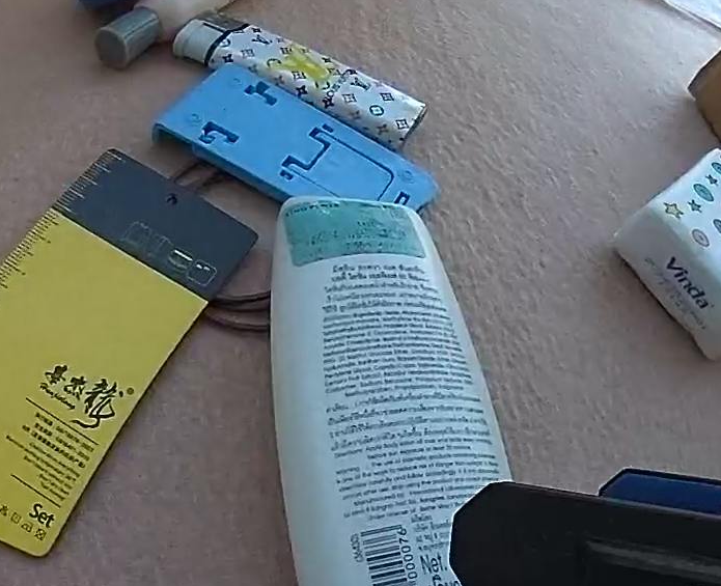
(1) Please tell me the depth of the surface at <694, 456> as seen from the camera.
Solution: 17.1 cm
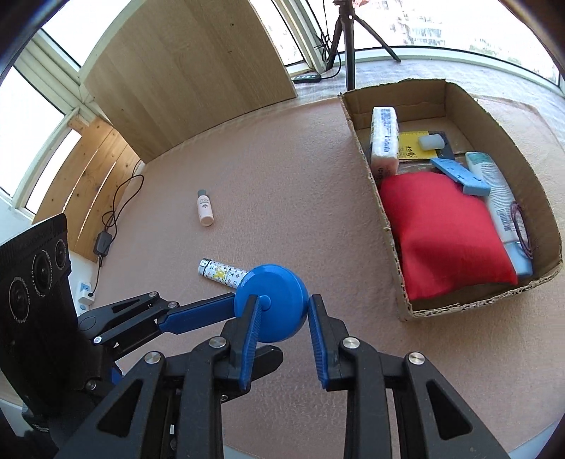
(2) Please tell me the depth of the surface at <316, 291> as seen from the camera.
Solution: 20.8 cm
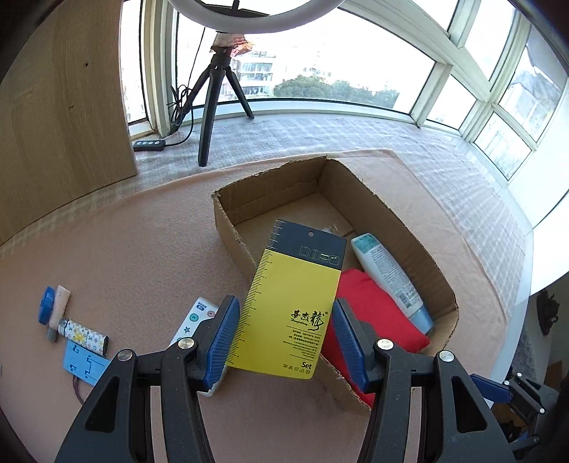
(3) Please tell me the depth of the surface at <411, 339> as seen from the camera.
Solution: 16.4 cm
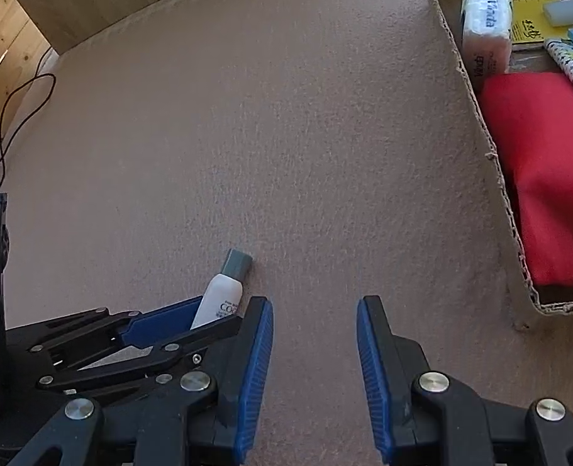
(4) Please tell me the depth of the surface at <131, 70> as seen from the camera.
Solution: 41.3 cm
